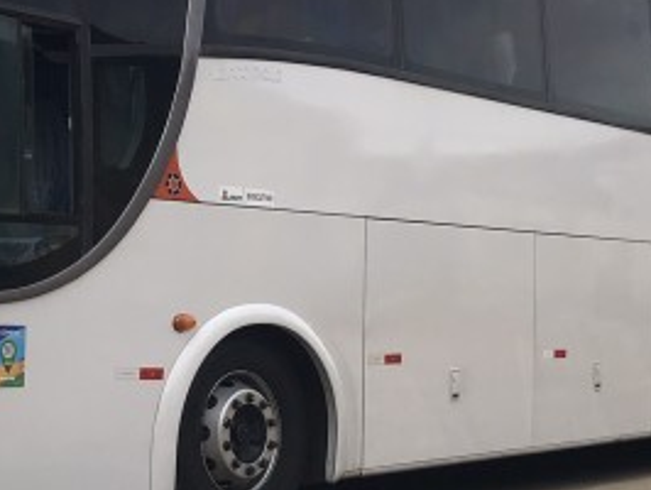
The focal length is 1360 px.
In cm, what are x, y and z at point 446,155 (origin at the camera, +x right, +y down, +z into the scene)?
(78, -58, 901)

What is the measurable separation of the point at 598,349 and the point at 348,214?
3.23 m

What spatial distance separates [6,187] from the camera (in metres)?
6.13

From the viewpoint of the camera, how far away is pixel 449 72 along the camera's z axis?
9108mm

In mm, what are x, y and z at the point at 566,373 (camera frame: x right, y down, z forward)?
(1750, 941, 10194)

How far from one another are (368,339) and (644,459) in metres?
5.52

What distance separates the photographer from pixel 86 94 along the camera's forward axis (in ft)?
21.4

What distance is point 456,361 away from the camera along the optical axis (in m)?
9.03

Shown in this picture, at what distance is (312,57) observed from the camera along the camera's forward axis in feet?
26.0

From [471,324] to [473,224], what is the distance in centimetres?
67

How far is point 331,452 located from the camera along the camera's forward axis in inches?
313

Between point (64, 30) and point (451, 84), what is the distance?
3.37m

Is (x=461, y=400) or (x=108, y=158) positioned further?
(x=461, y=400)

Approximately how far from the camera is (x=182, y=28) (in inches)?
278

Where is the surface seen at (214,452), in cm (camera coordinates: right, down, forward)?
(-59, 110, 721)

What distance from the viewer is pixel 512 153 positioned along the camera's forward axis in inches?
382

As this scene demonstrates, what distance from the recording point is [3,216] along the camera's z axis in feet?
20.0

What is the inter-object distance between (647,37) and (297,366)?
5210 mm

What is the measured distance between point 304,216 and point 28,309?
215cm

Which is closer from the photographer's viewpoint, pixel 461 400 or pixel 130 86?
pixel 130 86

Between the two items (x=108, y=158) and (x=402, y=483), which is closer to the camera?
(x=108, y=158)
